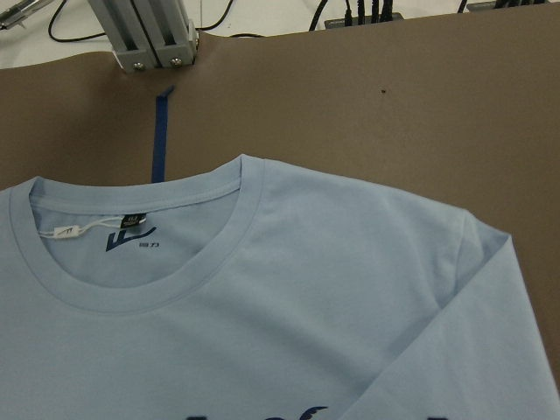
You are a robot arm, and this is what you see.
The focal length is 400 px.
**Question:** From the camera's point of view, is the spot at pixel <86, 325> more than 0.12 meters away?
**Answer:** yes

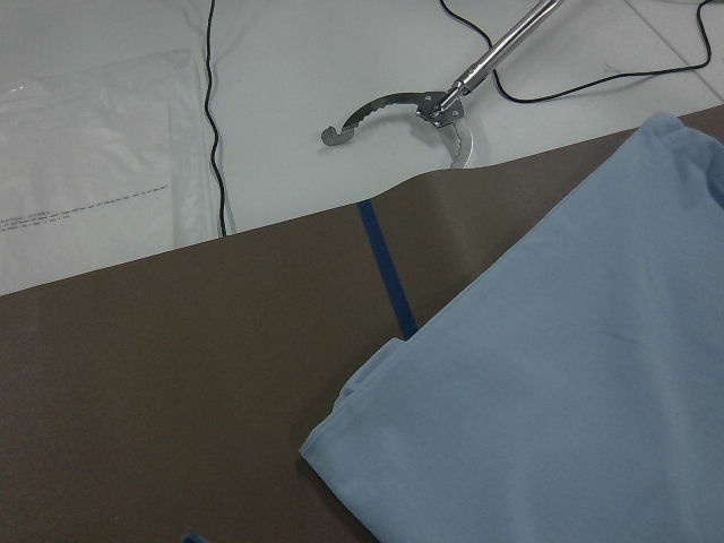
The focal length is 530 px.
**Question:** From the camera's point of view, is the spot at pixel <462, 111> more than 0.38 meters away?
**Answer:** yes

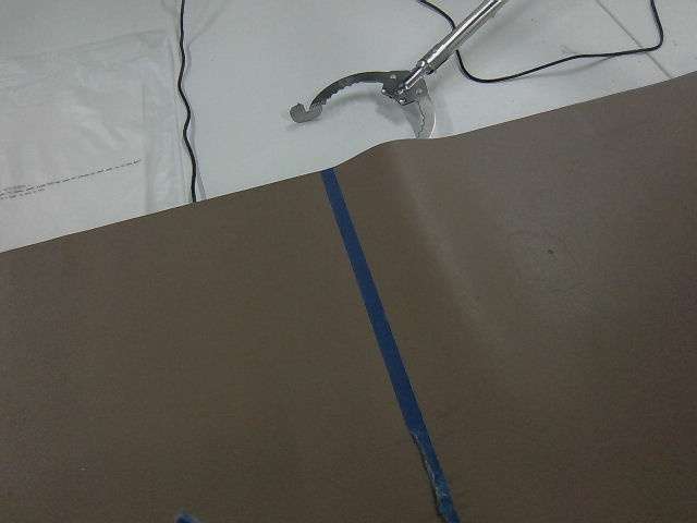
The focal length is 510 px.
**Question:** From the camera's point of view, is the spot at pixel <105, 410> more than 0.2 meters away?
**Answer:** yes

